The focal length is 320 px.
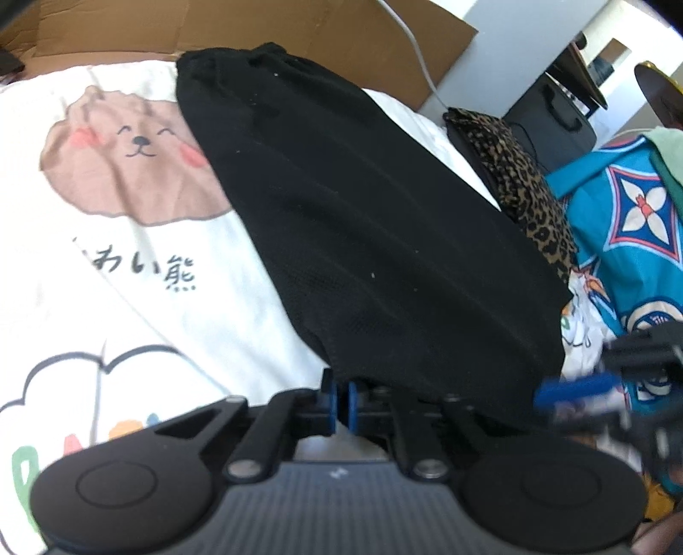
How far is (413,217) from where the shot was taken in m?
0.310

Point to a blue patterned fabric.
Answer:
(631, 205)

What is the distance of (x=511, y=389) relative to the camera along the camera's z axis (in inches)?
9.32

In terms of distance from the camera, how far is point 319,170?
28.7 cm

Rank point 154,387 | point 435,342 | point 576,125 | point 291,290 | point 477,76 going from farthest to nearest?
point 576,125 → point 477,76 → point 435,342 → point 291,290 → point 154,387

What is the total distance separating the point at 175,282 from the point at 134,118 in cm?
19.6

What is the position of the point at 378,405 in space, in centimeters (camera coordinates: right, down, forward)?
(1.4, 3.7, 10.2)

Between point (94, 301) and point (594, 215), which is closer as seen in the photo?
point (94, 301)

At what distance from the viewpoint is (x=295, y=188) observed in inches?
9.22

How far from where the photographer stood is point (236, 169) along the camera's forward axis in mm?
223

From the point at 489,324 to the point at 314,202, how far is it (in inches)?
7.60

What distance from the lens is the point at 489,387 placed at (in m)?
0.228

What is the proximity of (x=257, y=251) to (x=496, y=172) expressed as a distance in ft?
1.212

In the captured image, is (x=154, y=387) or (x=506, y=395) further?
(x=506, y=395)

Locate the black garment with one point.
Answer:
(363, 222)

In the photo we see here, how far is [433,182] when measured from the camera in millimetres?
360

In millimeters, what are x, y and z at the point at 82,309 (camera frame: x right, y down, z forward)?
(-142, 7, 133)

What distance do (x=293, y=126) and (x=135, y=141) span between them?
154 mm

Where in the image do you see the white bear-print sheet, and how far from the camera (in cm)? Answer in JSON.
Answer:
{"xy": [127, 255], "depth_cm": 16.2}

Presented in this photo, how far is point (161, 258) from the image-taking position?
174 millimetres
